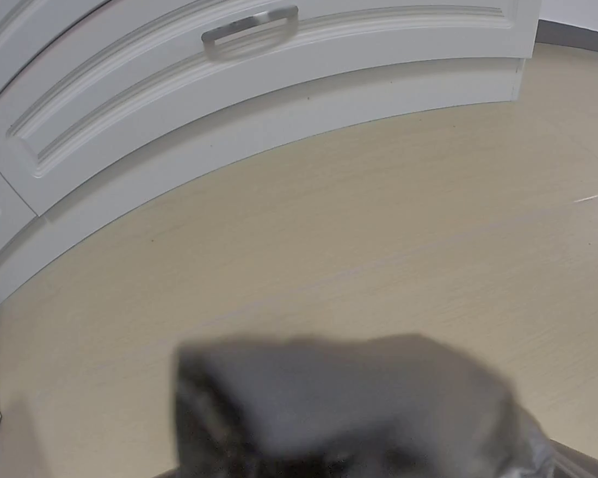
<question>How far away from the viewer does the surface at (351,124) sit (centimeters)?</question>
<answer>About 41.1 centimeters.</answer>
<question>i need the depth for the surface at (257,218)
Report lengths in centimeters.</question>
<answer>About 31.6 centimeters from the camera.</answer>
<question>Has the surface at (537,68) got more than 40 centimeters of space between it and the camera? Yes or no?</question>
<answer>yes</answer>
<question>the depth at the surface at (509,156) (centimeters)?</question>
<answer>28.2 centimeters or so.</answer>
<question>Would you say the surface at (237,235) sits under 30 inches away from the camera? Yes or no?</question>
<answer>yes</answer>
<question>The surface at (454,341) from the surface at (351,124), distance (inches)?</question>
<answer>approx 13.6 inches</answer>
